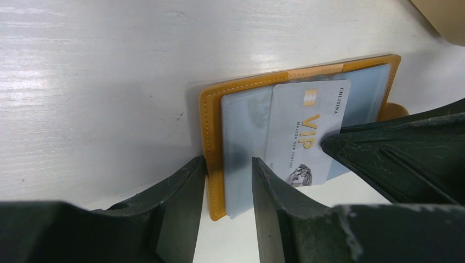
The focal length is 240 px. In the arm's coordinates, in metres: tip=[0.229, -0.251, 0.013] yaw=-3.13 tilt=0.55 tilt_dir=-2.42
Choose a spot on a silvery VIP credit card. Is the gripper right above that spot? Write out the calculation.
Silvery VIP credit card: at (307, 126)
Where the gripper would land: (228, 160)
Gap right in the picture ~ 0.055 m
Gap up in the picture ~ 0.014 m
Picture right, in the arm's axes = (cos(yaw), sin(yaw)) = (cos(-3.13), sin(-3.13)) = (-1.000, -0.012)
Picture up, in the arm's axes = (-sin(yaw), cos(yaw)) = (0.012, -1.000)
Move = gap right * picture right + gap up * picture up = 0.055 * (-1.000, -0.012) + 0.014 * (0.012, -1.000) = (-0.055, -0.015) m
New position = tip + move = (0.229, -0.251) + (-0.055, -0.015) = (0.174, -0.266) m
Length of the move = sqrt((-0.055)**2 + (-0.015)**2) = 0.057 m
Lined up (within 0.02 m)? 0.057 >= 0.02, so no
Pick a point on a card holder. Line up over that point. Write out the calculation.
Card holder: at (211, 109)
Where the gripper would land: (228, 160)
Gap right in the picture ~ -0.009 m
Gap up in the picture ~ 0.036 m
Picture right, in the arm's axes = (cos(yaw), sin(yaw)) = (cos(-3.13), sin(-3.13)) = (-1.000, -0.012)
Picture up, in the arm's axes = (-sin(yaw), cos(yaw)) = (0.012, -1.000)
Move = gap right * picture right + gap up * picture up = -0.009 * (-1.000, -0.012) + 0.036 * (0.012, -1.000) = (0.009, -0.036) m
New position = tip + move = (0.229, -0.251) + (0.009, -0.036) = (0.238, -0.287) m
Length of the move = sqrt(0.009**2 + (-0.036)**2) = 0.037 m
Lined up before the move (within 0.02 m)? 0.037 >= 0.02, so no
